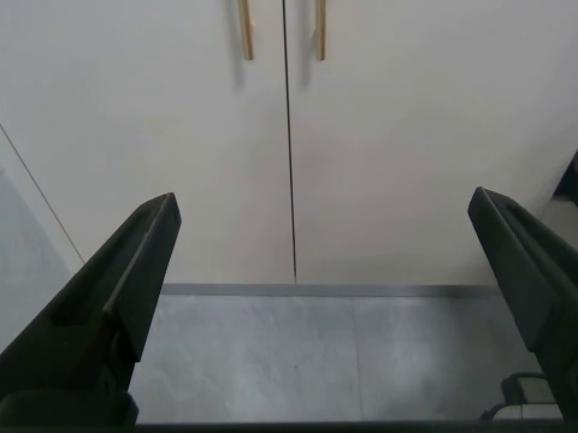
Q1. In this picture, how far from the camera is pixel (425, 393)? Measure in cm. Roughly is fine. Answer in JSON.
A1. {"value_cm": 69}

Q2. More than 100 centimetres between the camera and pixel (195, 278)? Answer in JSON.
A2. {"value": false}

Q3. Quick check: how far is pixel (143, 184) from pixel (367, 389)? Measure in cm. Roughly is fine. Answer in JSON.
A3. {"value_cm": 52}

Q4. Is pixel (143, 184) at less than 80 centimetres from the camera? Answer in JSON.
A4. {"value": true}

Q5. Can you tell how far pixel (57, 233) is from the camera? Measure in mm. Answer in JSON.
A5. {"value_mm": 665}

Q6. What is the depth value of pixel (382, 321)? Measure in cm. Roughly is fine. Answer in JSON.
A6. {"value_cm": 79}

